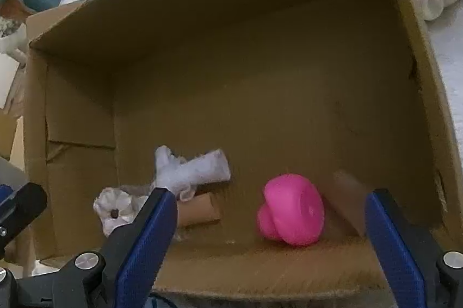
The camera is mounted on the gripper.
Q: The pink soft toy or the cardboard box seen at (274, 42): which one is farther away from the camera? Tell me briefly.
A: The cardboard box is more distant.
Q: Can the hand, opened 7 cm, get around the pink soft toy? True or false?
A: true
